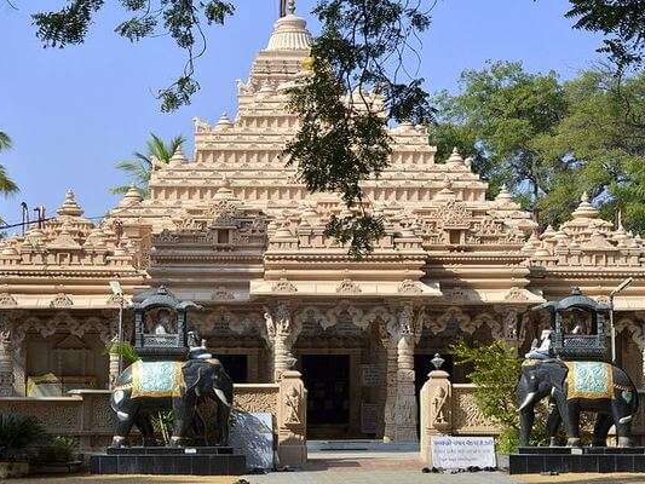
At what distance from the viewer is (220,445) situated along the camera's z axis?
2282 centimetres

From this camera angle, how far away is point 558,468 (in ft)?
74.0

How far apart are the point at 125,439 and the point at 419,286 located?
40.2 ft

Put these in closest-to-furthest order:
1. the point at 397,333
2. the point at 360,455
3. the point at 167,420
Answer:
the point at 167,420 < the point at 360,455 < the point at 397,333

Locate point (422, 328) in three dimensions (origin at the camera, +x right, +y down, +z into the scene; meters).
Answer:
(2.33, 2.01, 35.92)

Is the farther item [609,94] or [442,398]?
[609,94]

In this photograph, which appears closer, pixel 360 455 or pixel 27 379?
pixel 360 455

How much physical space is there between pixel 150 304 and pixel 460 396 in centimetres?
560

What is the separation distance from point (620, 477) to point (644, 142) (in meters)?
37.2

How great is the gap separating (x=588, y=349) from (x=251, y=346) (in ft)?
51.8

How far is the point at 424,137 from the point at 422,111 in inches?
959

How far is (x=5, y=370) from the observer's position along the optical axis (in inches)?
1415

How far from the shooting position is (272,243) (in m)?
34.6

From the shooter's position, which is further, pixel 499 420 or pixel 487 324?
pixel 487 324

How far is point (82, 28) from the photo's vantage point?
17.8 metres

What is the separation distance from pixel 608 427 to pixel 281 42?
2956 cm

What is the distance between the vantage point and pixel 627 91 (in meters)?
57.0

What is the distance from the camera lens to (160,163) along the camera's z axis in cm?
4507

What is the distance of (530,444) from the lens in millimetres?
23548

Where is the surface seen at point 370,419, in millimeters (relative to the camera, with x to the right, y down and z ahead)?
(1166, 4270, 37225)

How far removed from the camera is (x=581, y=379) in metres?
23.0

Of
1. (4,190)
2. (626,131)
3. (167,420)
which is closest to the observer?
(167,420)

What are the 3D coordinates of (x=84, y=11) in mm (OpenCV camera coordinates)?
(-2743, -2653, 17768)
